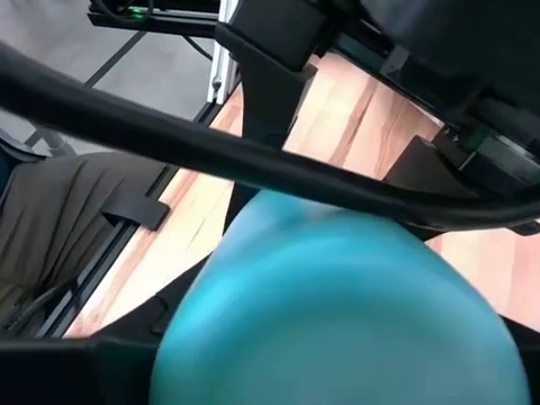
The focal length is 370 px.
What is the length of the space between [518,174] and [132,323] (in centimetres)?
9.9

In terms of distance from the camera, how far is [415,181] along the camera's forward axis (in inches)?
4.48

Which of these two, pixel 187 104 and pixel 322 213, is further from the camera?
pixel 187 104

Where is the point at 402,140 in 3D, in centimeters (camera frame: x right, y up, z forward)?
(11.5, 5.5, 32.0)

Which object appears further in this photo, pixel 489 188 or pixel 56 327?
pixel 56 327

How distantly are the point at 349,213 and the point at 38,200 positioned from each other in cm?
66.9

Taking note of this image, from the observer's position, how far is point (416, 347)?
5.3cm

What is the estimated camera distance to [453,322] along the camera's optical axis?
0.172 feet

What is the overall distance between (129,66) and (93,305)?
1.922 metres

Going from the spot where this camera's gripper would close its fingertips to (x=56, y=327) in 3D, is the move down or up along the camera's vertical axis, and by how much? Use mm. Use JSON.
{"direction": "down", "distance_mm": 75}

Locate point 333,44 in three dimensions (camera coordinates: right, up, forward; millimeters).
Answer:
(18, 46, 105)

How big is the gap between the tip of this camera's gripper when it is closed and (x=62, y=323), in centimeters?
24.1

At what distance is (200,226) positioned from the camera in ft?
0.981

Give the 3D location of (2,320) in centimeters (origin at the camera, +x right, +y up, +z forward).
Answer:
(-40.1, -17.6, 53.1)

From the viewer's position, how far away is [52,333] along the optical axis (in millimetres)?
265

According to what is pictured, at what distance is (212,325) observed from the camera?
2.16 inches

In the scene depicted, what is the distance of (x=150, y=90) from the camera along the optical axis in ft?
5.779

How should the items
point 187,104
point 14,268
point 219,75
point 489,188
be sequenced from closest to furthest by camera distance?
point 489,188, point 219,75, point 14,268, point 187,104

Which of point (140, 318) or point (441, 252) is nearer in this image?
point (140, 318)

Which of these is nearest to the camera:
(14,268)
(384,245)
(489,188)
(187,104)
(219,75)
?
(384,245)

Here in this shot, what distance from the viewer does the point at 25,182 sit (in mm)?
624

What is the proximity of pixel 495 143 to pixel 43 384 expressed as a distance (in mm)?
110

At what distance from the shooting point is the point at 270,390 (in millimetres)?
53

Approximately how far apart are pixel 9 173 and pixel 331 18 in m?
0.731

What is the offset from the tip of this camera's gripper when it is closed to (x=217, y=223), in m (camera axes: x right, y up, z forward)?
(-0.051, 0.002, 0.189)

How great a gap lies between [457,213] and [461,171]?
0.091ft

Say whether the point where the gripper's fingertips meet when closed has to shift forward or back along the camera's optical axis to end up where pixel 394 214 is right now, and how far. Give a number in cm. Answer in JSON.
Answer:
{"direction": "back", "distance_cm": 3.6}
